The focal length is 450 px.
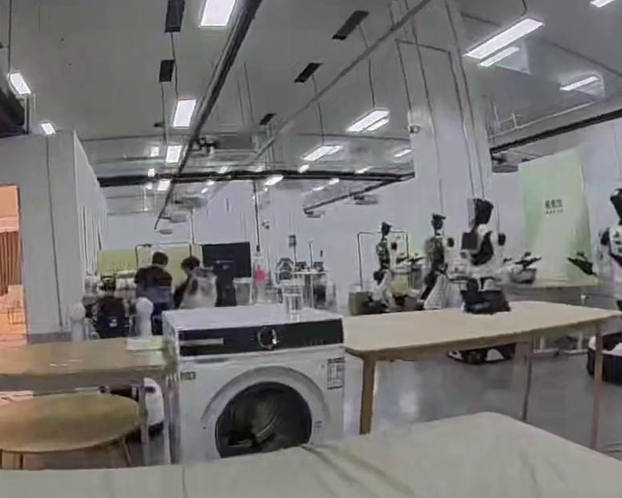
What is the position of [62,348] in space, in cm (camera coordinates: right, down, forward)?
(-97.7, 39.6, 157.9)

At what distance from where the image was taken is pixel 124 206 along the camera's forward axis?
777.9 cm

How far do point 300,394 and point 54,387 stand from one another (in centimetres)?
83.9

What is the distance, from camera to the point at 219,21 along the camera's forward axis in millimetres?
4147

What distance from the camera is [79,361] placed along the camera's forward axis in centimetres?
139.2

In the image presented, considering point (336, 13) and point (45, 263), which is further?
point (336, 13)

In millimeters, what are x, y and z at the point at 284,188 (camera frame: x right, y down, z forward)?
(-475, -1133, 8685)

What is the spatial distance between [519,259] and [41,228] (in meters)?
5.874

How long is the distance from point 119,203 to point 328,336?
7224 millimetres

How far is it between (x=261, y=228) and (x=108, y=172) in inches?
120.43

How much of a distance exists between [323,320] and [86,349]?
92.5 cm

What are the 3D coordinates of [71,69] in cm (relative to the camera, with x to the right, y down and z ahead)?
(-426.0, -363.1, 748.1)

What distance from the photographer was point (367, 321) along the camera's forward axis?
7.079 ft

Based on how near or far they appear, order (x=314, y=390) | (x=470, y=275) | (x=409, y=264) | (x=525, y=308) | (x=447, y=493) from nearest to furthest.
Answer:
(x=447, y=493) → (x=314, y=390) → (x=525, y=308) → (x=470, y=275) → (x=409, y=264)

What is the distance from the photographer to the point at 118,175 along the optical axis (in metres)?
7.917

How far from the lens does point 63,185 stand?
557.0 centimetres

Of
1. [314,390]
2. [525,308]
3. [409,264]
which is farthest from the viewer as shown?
[409,264]

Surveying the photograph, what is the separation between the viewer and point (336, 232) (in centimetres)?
852.1

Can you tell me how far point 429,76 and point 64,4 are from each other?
5624 millimetres

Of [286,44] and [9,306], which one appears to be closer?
[9,306]

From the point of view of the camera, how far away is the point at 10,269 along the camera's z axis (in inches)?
213.85

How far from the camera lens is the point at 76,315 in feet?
8.177

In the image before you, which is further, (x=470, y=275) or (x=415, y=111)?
(x=415, y=111)
